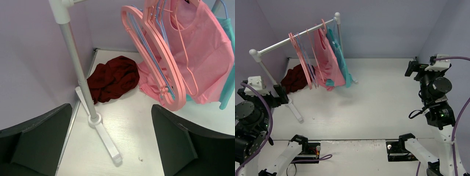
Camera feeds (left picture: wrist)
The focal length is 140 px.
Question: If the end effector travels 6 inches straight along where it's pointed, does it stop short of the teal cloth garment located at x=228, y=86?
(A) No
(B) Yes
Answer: B

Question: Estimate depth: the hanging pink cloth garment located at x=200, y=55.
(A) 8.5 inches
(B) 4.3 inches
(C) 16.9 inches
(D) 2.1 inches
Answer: C

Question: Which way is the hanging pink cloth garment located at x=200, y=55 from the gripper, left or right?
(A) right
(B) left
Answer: A

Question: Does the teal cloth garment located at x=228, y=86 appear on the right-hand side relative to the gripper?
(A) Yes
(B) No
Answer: A

